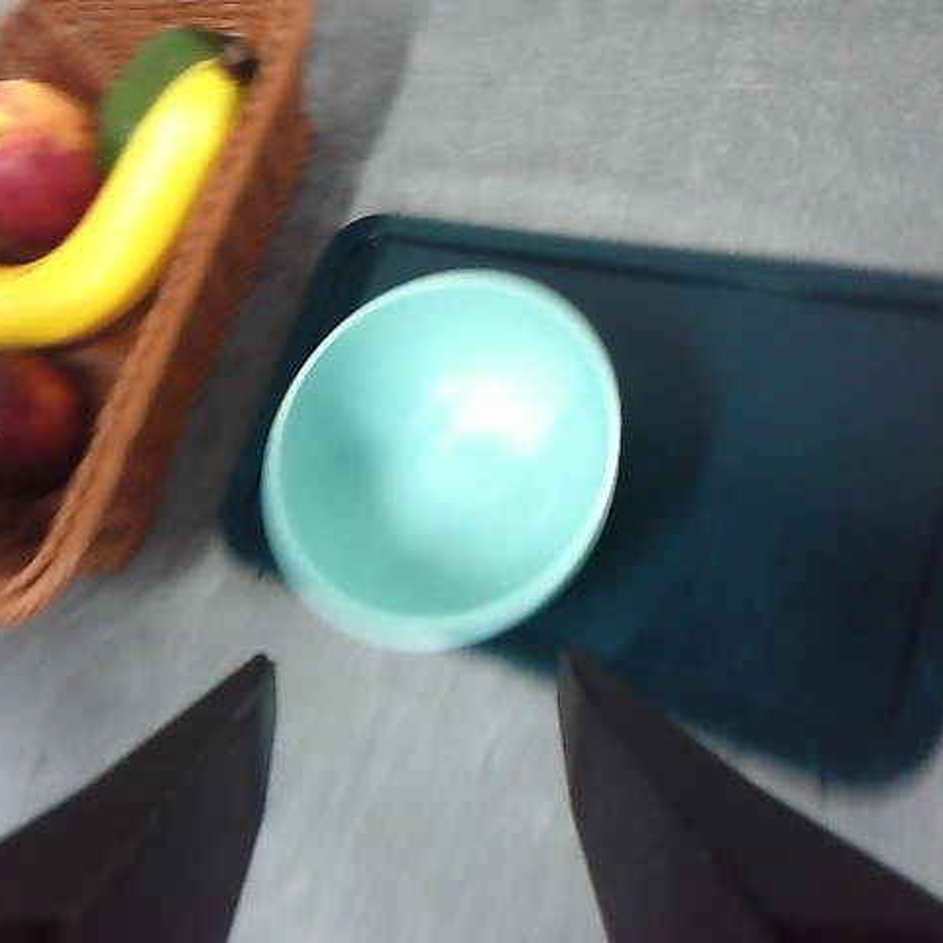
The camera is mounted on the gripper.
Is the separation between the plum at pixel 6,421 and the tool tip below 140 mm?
no
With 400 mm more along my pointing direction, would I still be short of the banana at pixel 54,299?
no
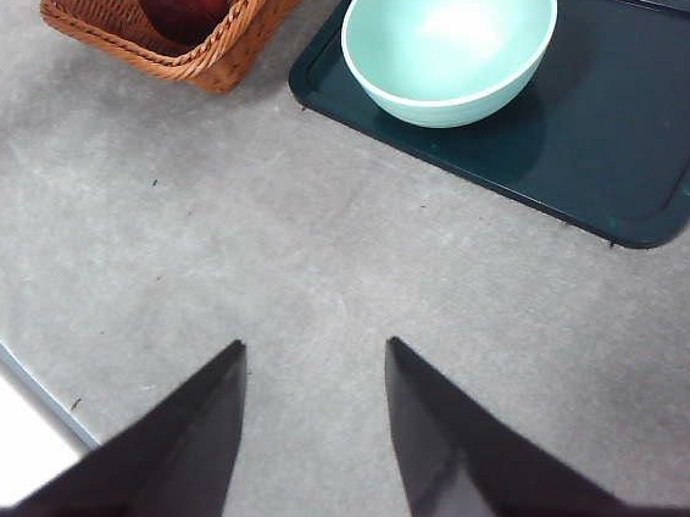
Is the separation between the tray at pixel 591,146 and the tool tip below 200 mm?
no
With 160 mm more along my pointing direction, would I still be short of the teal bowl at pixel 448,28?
yes
